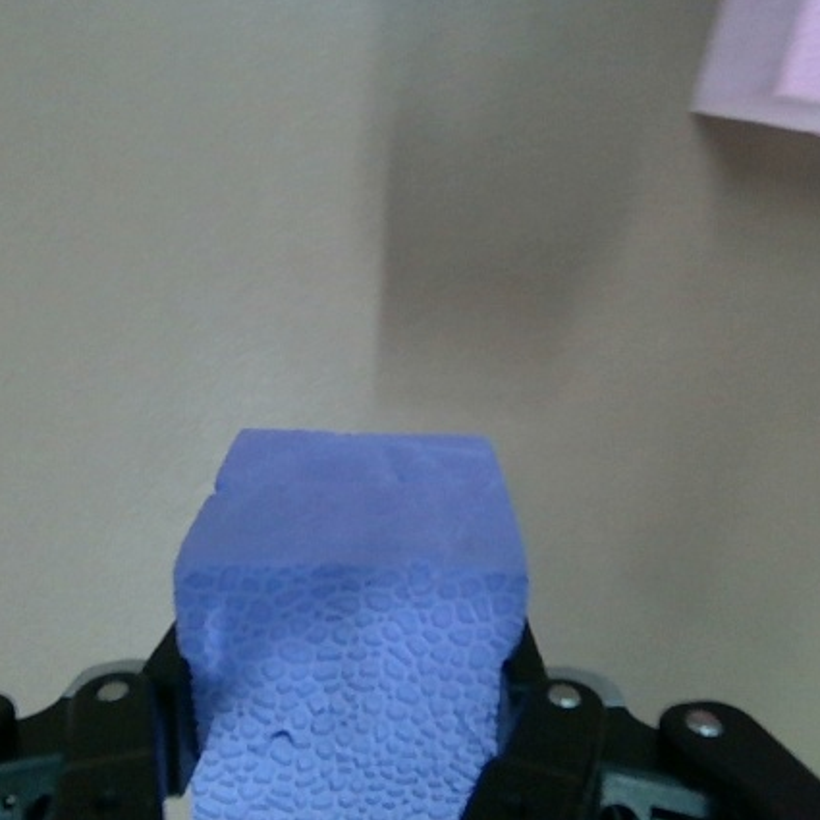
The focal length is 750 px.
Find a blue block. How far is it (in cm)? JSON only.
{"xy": [352, 566], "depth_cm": 11.9}
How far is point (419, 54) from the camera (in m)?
0.237
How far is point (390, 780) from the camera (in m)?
0.131
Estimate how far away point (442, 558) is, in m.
0.122
